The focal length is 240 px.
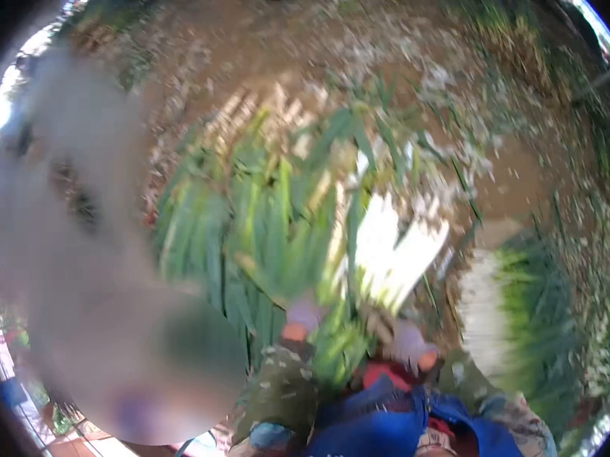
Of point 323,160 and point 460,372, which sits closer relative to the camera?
point 460,372

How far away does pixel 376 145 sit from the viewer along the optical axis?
70.0cm

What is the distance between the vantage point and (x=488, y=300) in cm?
97.1

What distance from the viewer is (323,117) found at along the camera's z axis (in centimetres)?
73.0

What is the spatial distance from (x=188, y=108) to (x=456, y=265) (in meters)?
1.979

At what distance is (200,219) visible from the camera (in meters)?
0.530

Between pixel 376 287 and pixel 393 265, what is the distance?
3.85 inches

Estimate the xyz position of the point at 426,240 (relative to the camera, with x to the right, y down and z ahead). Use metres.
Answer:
(0.381, 0.038, 0.665)

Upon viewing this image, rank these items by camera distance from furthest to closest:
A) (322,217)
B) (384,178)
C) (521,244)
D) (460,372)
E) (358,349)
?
1. (521,244)
2. (384,178)
3. (322,217)
4. (358,349)
5. (460,372)

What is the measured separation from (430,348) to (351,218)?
1.335 feet

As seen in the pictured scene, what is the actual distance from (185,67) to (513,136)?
2546 mm

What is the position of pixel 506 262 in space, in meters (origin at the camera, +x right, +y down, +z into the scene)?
(1.256, 0.204, 1.045)

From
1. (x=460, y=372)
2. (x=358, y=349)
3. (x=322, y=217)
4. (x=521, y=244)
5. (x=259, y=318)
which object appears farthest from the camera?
(x=521, y=244)

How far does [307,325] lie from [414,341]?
0.771 ft

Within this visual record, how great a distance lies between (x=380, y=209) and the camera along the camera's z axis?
686 millimetres

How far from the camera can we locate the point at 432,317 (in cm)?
109.1

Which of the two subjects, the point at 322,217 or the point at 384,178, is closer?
the point at 322,217

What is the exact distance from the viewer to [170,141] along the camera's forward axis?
1315mm

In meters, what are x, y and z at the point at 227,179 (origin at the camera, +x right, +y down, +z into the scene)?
(-0.192, -0.122, 0.554)

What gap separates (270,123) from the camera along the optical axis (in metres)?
0.627

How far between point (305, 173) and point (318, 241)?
0.198 m

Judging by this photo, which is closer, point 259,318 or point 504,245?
point 259,318

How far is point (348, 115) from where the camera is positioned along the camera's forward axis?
2.474 feet
